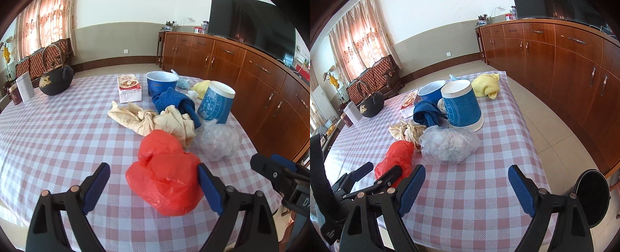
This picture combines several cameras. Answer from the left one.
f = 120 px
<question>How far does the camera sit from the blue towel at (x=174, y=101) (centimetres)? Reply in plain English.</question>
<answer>The picture puts the blue towel at (x=174, y=101) at a depth of 17.9 centimeters.</answer>
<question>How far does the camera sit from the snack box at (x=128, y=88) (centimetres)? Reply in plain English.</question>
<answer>The picture puts the snack box at (x=128, y=88) at a depth of 25.5 centimeters.</answer>
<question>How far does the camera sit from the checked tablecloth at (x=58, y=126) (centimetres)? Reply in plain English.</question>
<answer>The picture puts the checked tablecloth at (x=58, y=126) at a depth of 20.1 centimeters.</answer>
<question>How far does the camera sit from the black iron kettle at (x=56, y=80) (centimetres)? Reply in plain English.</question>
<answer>The picture puts the black iron kettle at (x=56, y=80) at a depth of 26.5 centimeters.</answer>
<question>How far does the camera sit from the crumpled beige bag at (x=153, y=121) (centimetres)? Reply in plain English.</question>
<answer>The picture puts the crumpled beige bag at (x=153, y=121) at a depth of 17.9 centimeters.</answer>
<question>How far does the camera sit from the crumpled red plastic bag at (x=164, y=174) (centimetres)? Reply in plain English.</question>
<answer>The picture puts the crumpled red plastic bag at (x=164, y=174) at a depth of 9.6 centimeters.</answer>
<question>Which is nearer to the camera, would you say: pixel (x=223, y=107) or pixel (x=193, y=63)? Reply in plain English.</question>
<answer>The nearer to the camera, of pixel (x=223, y=107) and pixel (x=193, y=63), is pixel (x=223, y=107).</answer>
